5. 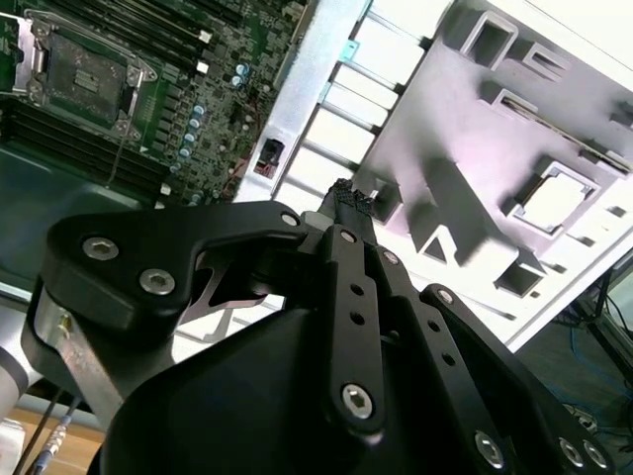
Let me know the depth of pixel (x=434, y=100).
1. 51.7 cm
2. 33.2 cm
2.

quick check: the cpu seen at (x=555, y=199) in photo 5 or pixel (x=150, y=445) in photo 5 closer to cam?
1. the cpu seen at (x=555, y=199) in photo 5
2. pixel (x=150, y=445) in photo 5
2.

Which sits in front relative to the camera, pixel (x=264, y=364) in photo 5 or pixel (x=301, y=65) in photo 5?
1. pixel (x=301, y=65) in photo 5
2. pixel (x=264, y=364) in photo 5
2.

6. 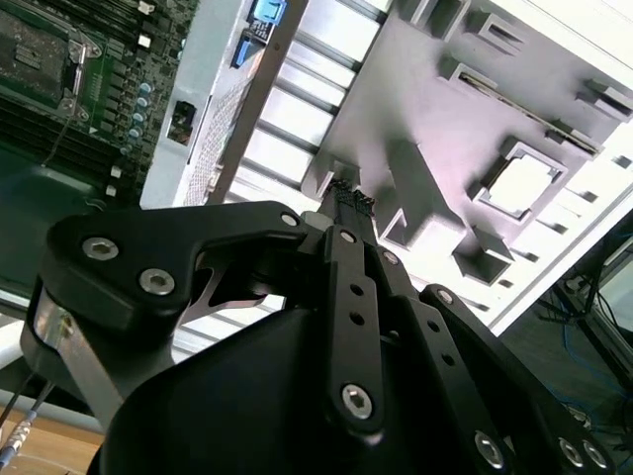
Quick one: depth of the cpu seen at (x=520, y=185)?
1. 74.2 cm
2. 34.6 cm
2.

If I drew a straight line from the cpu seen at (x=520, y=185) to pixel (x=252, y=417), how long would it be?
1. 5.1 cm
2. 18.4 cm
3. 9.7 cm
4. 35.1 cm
4.

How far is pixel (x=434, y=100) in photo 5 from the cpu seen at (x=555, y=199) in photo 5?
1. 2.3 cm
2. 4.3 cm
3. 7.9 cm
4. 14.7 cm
4.

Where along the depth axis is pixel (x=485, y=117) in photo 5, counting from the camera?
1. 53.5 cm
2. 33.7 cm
2.

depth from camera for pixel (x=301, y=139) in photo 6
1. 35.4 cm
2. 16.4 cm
1.

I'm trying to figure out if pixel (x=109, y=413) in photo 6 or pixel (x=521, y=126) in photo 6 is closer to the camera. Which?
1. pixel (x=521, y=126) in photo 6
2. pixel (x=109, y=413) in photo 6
2.

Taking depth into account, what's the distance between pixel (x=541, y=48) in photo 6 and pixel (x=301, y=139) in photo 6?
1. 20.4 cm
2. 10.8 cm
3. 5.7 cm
1.

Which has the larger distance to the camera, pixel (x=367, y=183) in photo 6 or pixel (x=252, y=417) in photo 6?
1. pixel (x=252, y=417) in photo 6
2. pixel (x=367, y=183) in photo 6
2.

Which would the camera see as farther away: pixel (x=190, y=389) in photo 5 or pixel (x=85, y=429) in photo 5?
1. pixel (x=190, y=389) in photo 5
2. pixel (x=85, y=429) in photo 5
2.

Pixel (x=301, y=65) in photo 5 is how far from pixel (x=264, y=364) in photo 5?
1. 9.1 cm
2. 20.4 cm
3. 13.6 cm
3.

